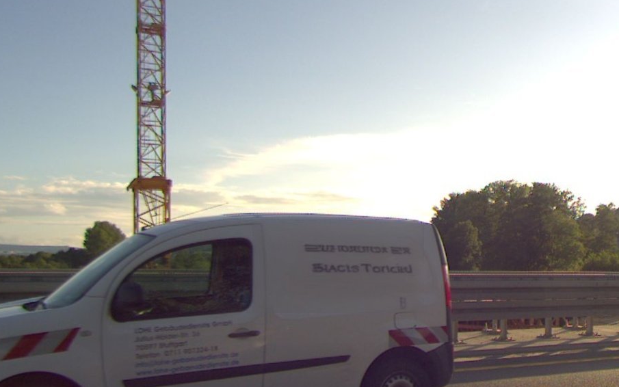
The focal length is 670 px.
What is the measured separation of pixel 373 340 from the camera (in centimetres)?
553

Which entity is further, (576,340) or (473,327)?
(576,340)

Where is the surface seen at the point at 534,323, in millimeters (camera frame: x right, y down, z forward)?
(2152, 1195, 6181)

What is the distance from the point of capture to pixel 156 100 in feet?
166

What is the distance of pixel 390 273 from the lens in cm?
569

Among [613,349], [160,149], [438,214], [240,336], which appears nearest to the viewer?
[240,336]

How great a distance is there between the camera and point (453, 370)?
19.1ft

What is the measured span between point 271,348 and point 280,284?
1.56 feet

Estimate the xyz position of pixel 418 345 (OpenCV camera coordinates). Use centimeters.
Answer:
(93, 126, 568)

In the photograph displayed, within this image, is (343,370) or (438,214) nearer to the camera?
(343,370)

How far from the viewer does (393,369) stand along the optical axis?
18.4ft

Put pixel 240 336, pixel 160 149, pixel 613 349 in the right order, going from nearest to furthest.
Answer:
pixel 240 336
pixel 613 349
pixel 160 149

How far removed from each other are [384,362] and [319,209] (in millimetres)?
1339

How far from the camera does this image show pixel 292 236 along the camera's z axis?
548 centimetres

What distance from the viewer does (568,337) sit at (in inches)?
422

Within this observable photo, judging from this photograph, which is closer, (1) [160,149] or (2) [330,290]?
(2) [330,290]

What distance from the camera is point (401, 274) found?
5733 mm

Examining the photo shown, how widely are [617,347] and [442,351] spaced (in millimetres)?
5717

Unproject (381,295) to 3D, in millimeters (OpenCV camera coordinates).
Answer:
(598, 823, 5661)

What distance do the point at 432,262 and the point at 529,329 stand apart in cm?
123

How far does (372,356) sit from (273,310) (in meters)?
0.90

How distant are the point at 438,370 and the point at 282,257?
1.69 meters

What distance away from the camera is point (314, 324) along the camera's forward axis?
5433 millimetres
